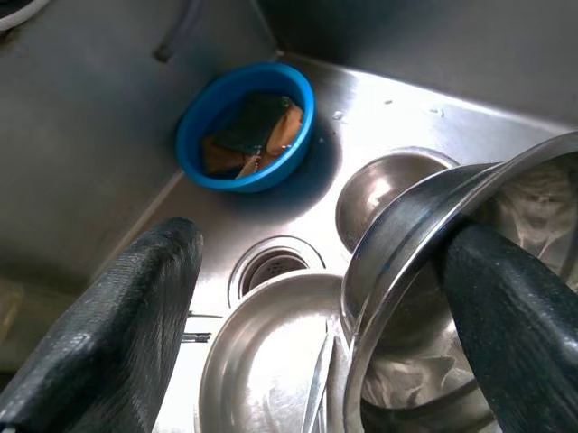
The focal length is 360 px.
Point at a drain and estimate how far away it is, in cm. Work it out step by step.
Location: (277, 256)
Edges: (230, 280), (311, 247)
Size in pixels = √((311 − 230)² + (280 − 247)²) = 87 px
Actual size ≈ 9.2 cm
Distance from the camera = focal length × actual size / size in pixels = 360 × 9.2 / 87 = 38.1 cm
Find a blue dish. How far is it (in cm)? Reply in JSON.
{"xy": [280, 78], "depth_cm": 38.8}
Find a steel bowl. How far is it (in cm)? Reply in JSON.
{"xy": [414, 373], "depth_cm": 14.3}
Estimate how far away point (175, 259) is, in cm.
7.8
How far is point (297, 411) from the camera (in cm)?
29.2
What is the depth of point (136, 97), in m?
0.37
